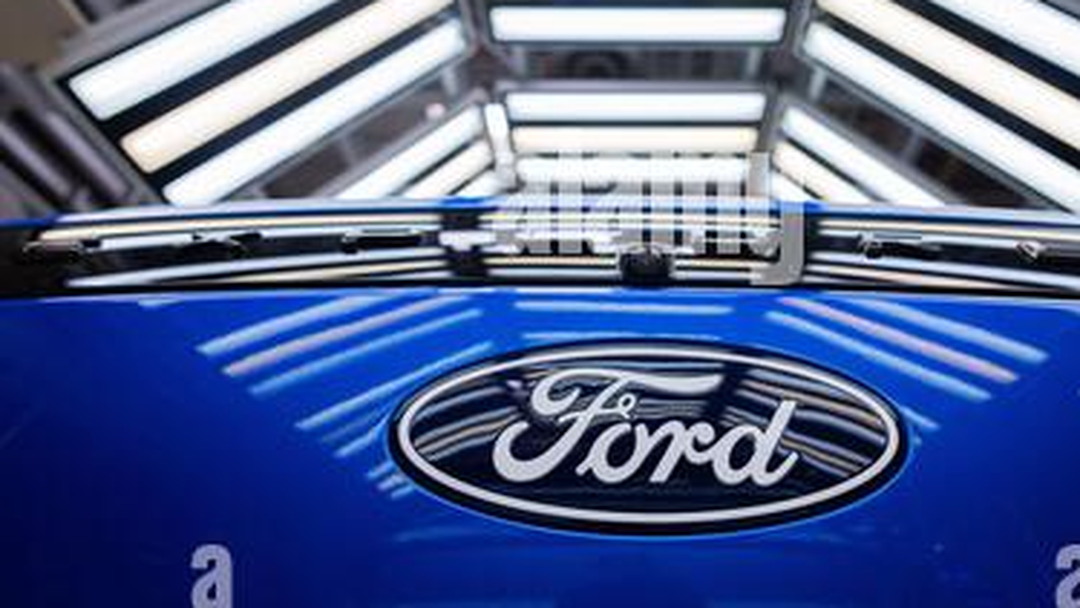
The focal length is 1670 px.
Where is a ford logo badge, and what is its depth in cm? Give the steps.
Position in the image: (646, 436)
Opposite edges: (393, 436), (900, 442)
Size in the image = sqrt((900 - 393)^2 + (442 - 436)^2) = 507 px
Actual size: about 17.5 cm
Depth = focal length * actual size / size in the image = 1670 * 17.5 / 507 = 57.6 cm
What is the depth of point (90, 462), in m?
0.57
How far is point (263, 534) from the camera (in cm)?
56.2
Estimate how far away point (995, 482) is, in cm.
57.2
